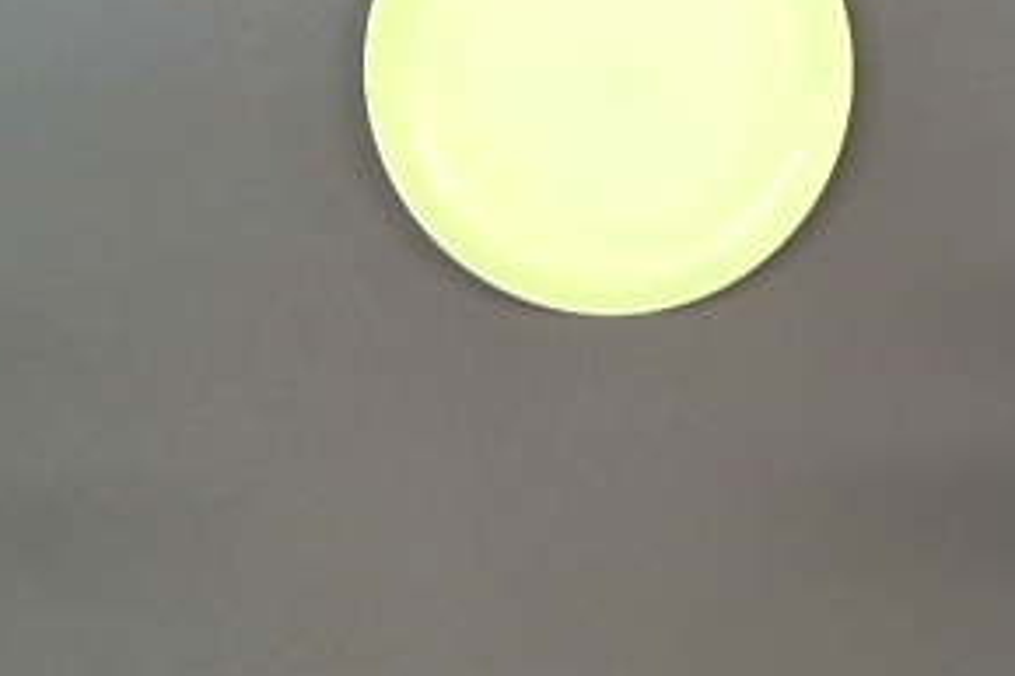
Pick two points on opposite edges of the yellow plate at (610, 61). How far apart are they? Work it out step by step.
Real span ≈ 18.7 cm
Edges: (365, 68), (852, 68)
Apparent span = 852 - 365 = 487 px
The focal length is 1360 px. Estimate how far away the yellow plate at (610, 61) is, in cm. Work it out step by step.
Depth = focal length * real span / apparent span = 1360 * 18.7 / 487 = 52.2 cm
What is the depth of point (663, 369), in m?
0.560
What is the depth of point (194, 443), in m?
0.565
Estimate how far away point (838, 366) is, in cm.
56.0
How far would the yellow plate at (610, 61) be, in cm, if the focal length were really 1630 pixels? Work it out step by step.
Depth = focal length * real span / apparent span = 1630 * 18.7 / 487 = 62.6 cm
